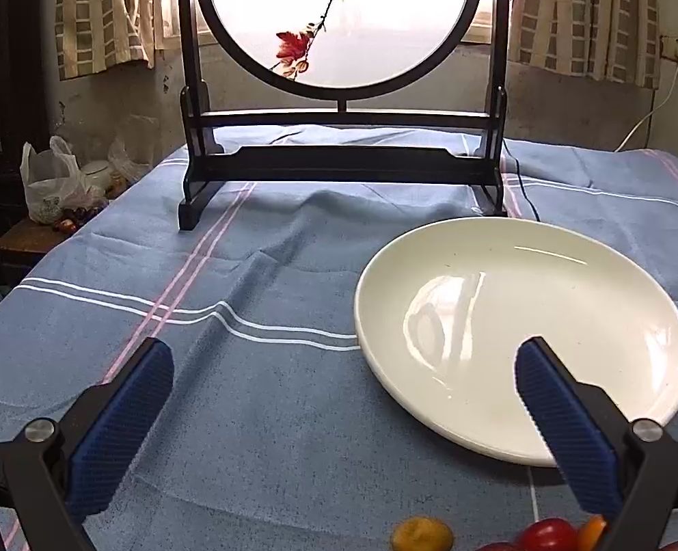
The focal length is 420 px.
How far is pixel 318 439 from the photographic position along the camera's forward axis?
0.234 metres

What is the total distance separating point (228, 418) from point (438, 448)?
0.126m

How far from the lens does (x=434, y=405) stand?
24.1cm

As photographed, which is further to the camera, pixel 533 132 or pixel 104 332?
pixel 533 132

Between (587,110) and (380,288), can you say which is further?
(587,110)

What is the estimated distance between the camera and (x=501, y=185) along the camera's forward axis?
1.349ft

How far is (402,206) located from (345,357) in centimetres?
24.3

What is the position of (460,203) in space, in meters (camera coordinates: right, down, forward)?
(0.143, -0.083, 0.475)

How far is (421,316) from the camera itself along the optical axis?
12.23 inches

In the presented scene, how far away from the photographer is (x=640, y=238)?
1.300 feet

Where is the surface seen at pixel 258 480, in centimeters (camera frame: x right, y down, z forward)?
(-4.4, 11.4, 20.9)

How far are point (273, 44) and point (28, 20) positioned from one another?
127.4 centimetres

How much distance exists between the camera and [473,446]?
0.189 m

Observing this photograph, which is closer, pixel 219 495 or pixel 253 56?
pixel 219 495

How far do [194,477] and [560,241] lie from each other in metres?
0.351

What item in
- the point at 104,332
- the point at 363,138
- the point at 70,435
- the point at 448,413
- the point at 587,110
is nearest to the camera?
the point at 70,435

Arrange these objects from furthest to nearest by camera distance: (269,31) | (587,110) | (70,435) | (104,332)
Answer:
(587,110) → (269,31) → (104,332) → (70,435)

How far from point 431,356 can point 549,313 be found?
111mm

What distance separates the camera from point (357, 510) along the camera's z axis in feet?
0.645

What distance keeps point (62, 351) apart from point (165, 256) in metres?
0.146

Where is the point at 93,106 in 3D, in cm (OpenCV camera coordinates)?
(-85.7, -55.6, 118.6)

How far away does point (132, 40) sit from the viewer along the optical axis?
0.874m

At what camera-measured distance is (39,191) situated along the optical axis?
0.947 metres
